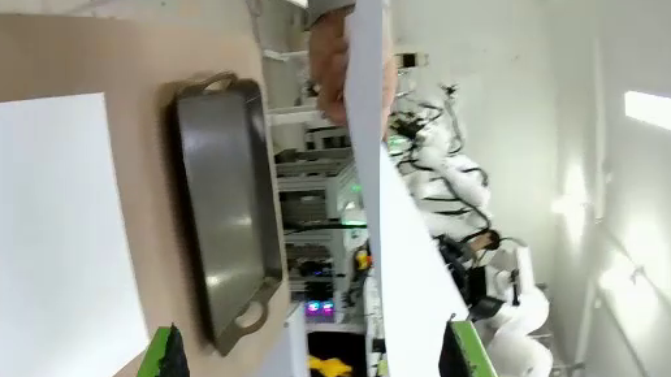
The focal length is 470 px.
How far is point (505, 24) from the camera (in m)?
4.929
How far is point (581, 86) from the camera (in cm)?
389.6
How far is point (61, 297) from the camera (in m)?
0.395
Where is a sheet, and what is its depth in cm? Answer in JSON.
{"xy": [25, 167], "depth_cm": 36.2}
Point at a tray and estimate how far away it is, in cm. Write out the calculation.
Position in the image: (219, 112)
Opposite edges: (213, 77), (246, 334)
Apparent size = sqrt((246 - 213)**2 + (334 - 77)**2) = 259 px
Actual size ~ 41.2 cm
Distance = focal length * actual size / apparent size = 470 * 41.2 / 259 = 74.8 cm
